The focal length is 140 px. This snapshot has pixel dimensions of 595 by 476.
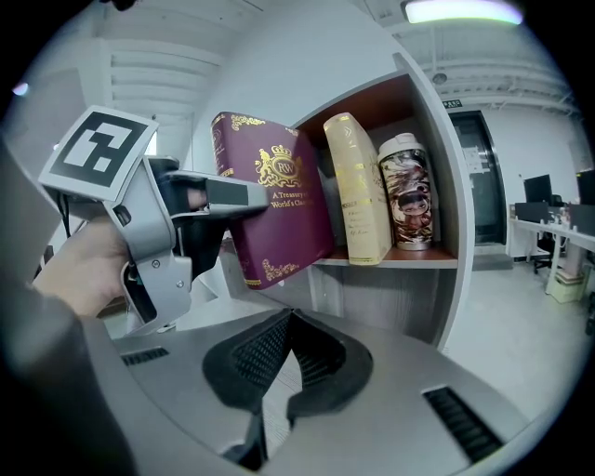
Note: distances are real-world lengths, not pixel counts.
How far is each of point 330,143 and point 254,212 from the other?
0.498 ft

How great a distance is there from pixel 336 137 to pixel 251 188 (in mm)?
147

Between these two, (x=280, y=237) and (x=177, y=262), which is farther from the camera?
(x=280, y=237)

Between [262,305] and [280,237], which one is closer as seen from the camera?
[280,237]

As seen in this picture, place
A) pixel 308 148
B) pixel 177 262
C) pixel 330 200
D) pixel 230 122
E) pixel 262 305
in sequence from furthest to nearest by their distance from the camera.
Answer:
pixel 262 305
pixel 330 200
pixel 308 148
pixel 230 122
pixel 177 262

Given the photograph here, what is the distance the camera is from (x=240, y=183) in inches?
4.68

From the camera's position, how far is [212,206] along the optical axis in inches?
3.75

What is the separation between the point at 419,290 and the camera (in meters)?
0.253

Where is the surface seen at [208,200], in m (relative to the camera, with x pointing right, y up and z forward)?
(-0.065, 0.029, 0.093)

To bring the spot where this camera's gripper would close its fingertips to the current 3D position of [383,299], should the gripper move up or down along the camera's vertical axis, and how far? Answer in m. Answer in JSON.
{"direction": "down", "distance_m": 0.105}

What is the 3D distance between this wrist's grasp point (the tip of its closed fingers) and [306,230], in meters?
0.121

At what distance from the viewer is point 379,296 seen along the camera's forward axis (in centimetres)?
32.3

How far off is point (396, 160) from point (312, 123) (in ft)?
0.551

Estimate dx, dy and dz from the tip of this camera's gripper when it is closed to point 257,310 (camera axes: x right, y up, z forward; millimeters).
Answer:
(-166, -262, 471)

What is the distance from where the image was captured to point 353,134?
0.159 m

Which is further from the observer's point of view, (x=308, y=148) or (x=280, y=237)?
(x=308, y=148)

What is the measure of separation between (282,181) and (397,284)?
344 millimetres

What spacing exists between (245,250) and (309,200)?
0.125 m

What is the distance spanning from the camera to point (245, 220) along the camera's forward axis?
0.474ft

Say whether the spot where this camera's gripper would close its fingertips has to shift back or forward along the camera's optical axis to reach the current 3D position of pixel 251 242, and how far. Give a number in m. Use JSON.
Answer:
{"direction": "forward", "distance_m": 0.041}

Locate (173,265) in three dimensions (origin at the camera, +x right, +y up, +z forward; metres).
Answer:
(-0.087, -0.018, 0.080)

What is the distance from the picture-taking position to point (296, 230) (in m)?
0.191

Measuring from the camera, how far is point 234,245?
15.6 cm

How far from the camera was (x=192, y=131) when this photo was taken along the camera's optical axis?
1.311 meters

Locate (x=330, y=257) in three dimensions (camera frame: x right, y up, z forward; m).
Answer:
(0.064, -0.032, 0.252)

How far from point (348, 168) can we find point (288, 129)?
0.118 meters

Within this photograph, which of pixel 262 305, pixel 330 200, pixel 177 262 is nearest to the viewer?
pixel 177 262
